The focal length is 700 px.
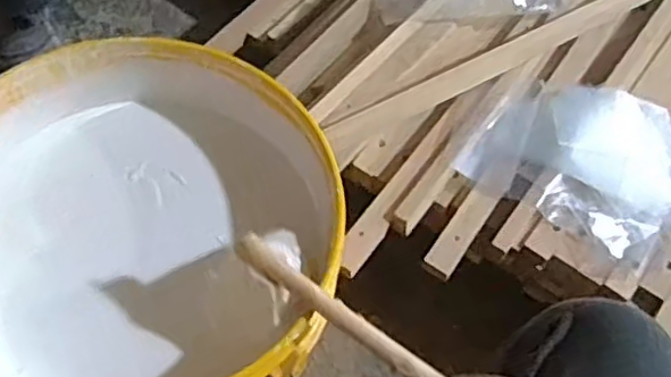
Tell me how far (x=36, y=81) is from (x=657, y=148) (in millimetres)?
634

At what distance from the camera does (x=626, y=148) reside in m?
0.761

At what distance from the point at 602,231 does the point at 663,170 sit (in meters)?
0.109

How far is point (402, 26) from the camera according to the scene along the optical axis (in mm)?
808

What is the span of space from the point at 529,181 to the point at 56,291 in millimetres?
473

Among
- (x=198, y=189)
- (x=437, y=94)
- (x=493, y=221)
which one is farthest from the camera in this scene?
(x=437, y=94)

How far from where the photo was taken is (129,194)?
605 millimetres

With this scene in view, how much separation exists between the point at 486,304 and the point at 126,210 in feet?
1.458

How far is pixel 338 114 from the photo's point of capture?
761mm

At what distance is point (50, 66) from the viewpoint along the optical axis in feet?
1.958

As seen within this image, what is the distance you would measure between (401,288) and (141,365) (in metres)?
0.410

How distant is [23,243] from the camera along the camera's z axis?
0.563 meters

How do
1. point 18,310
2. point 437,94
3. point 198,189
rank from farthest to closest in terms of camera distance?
point 437,94 > point 198,189 > point 18,310

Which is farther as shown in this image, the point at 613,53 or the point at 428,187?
the point at 613,53

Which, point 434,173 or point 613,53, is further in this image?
point 613,53

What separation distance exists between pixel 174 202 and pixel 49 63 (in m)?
0.158

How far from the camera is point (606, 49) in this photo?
2.813ft

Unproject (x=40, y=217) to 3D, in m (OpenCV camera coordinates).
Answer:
(-0.249, 0.024, 0.579)

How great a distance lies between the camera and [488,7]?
0.857 metres

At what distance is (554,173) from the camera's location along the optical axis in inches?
28.98

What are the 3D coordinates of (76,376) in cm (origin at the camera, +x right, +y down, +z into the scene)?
(-19.3, 14.0, 50.5)

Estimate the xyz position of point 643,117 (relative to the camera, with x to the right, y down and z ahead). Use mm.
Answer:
(341, -78, 800)

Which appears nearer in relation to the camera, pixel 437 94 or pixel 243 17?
pixel 437 94
